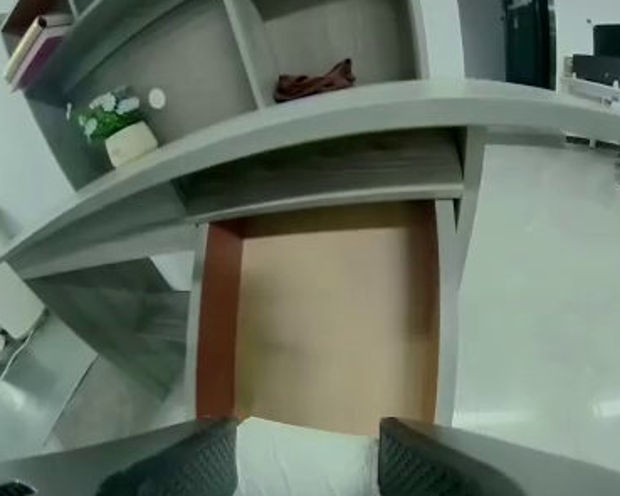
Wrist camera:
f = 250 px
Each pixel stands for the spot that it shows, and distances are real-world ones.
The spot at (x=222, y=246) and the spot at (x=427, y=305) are 17.4 cm apart.
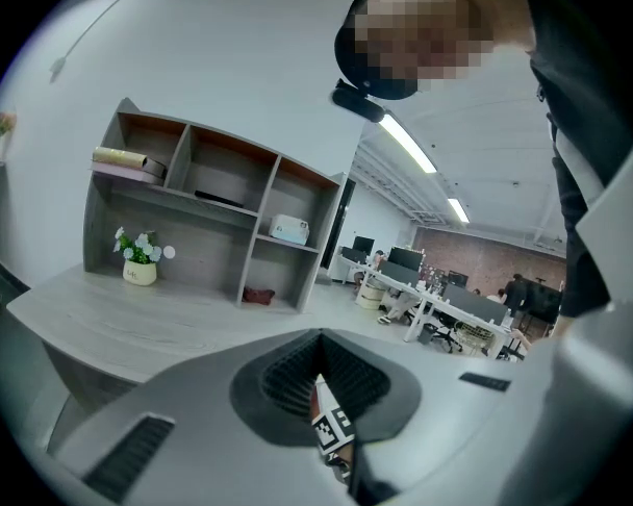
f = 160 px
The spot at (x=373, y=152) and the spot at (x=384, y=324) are 284.2 cm apart.
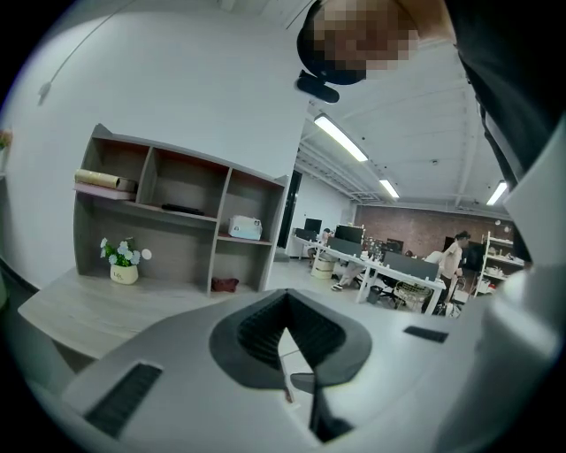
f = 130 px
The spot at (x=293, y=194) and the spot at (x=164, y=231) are 345.8 cm apart.
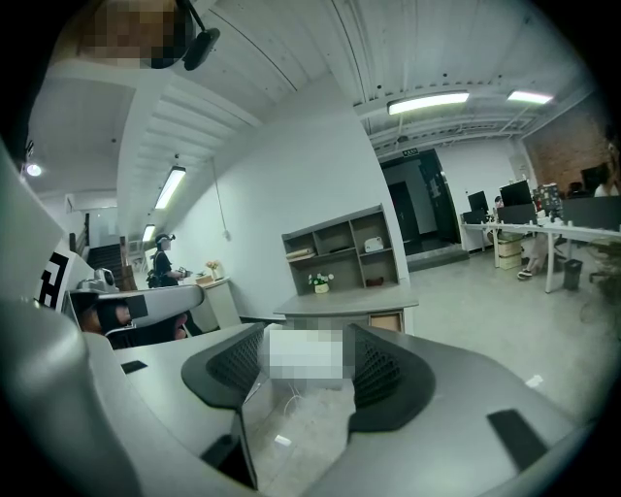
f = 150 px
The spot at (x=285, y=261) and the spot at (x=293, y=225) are 35.8 cm apart.
